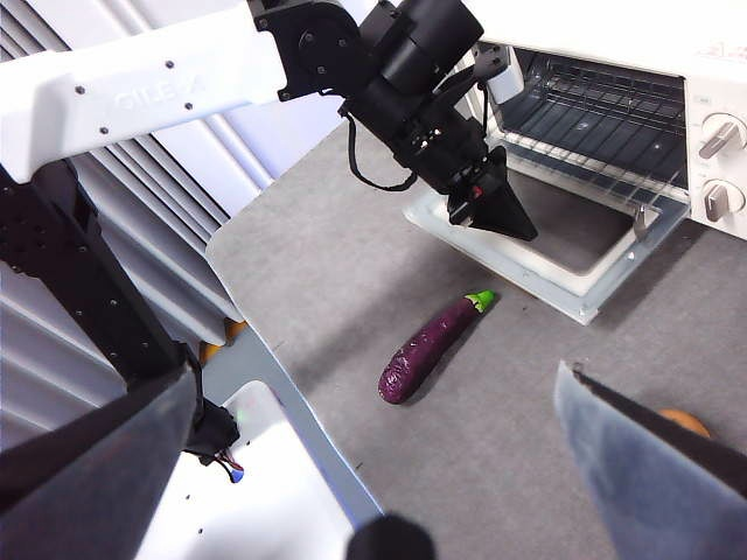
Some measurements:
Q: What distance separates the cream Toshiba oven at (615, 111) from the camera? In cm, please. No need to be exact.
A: 64
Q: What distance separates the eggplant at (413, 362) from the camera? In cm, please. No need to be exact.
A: 55
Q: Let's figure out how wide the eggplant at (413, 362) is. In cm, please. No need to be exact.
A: 3
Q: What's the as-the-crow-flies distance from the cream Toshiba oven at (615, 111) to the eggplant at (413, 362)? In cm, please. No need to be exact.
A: 40
